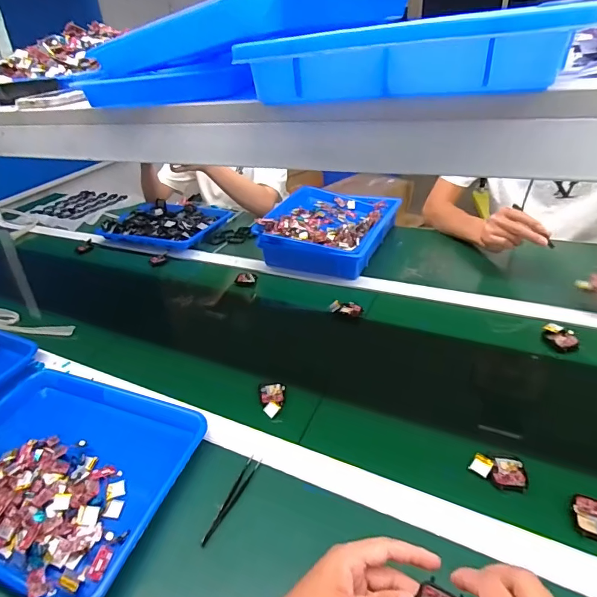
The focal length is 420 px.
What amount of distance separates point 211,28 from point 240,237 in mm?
777

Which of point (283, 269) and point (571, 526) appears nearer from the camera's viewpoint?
point (571, 526)

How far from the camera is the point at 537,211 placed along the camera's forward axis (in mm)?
1001

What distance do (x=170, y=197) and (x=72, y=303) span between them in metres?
0.723

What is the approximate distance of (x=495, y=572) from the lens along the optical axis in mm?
346

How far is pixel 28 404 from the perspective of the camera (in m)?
0.617

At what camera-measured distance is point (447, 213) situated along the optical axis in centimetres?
99.6

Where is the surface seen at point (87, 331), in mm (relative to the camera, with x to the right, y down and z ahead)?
(-411, 61, 783)

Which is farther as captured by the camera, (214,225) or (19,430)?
(214,225)

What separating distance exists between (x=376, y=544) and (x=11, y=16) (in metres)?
2.005

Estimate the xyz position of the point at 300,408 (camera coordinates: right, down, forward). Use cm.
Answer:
(-0.1, 15.0, 59.8)

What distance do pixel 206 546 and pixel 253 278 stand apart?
516mm

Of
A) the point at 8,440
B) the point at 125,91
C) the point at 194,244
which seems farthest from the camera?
the point at 194,244

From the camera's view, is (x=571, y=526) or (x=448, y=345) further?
(x=448, y=345)

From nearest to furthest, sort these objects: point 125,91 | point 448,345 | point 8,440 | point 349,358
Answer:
1. point 125,91
2. point 8,440
3. point 448,345
4. point 349,358

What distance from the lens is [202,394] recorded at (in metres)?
1.083

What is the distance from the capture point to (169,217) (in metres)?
1.141

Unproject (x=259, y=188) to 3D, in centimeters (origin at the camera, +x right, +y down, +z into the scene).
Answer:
(-11.2, -30.7, 114.9)

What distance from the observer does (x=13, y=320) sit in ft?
2.684

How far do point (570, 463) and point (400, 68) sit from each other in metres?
1.099

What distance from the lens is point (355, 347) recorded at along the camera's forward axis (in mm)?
1370

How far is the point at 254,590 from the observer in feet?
1.455

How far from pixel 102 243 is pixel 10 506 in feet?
2.539
